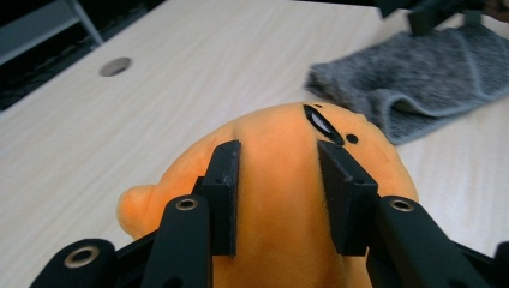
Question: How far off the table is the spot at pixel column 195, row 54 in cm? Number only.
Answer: 0.0

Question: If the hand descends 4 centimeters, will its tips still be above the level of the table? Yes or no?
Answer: Yes.

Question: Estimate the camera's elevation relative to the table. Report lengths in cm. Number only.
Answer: 19.4

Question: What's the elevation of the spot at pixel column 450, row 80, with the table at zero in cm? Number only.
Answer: 2.7

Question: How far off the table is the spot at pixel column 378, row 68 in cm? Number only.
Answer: 3.8

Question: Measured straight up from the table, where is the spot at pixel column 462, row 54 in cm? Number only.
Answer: 4.0

